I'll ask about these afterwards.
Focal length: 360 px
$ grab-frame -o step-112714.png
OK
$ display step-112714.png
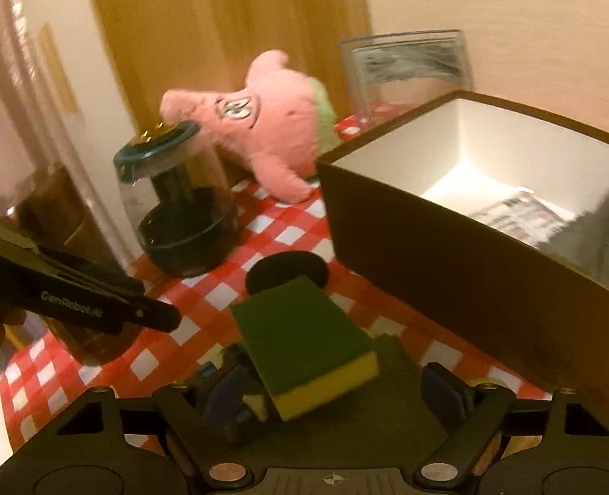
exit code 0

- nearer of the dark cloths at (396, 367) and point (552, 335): point (552, 335)
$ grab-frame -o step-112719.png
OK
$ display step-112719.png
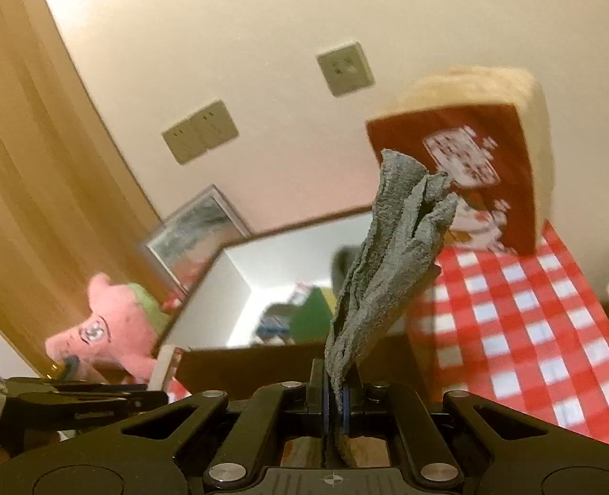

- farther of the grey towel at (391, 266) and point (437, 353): point (437, 353)
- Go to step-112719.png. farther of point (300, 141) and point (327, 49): point (300, 141)
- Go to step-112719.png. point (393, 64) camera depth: 590 mm
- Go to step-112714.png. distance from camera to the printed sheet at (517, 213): 363 mm
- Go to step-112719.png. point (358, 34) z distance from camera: 571 mm
